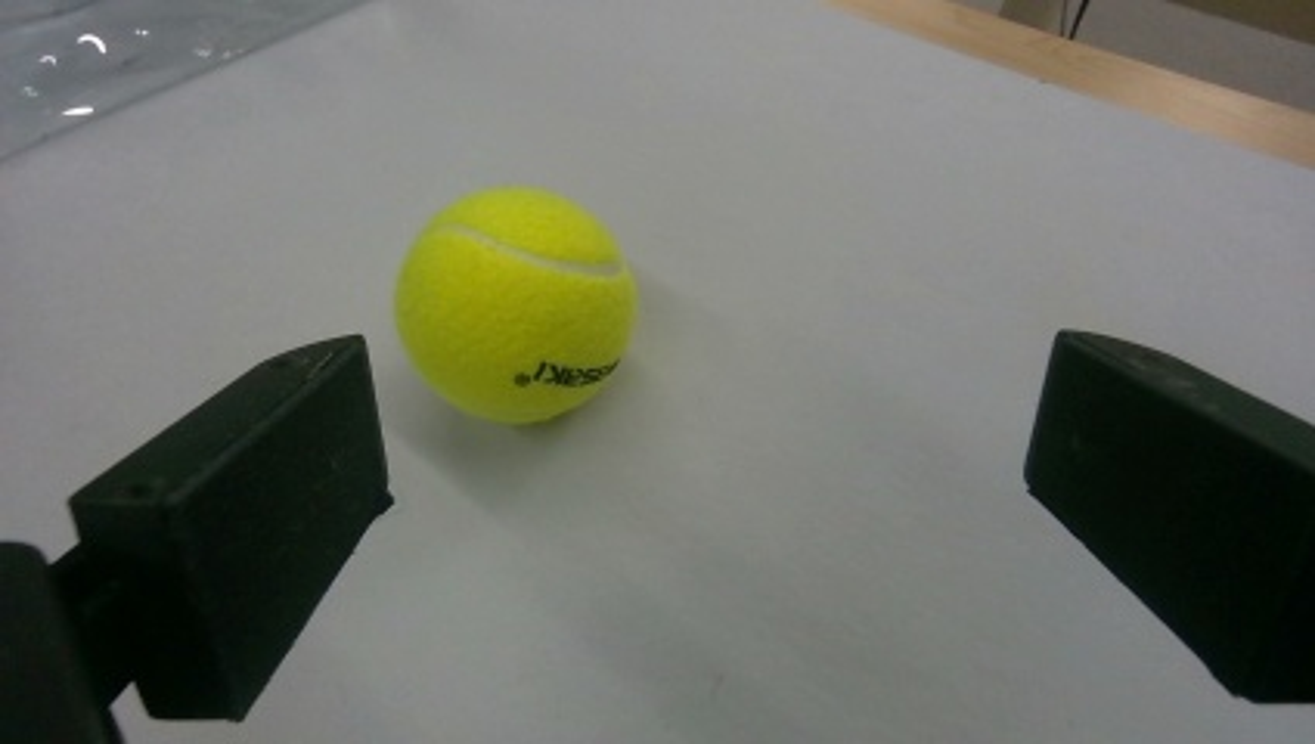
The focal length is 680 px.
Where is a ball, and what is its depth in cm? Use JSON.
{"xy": [516, 305], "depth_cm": 16.6}
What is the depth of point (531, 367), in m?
0.17
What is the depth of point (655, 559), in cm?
18.7
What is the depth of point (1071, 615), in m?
0.18
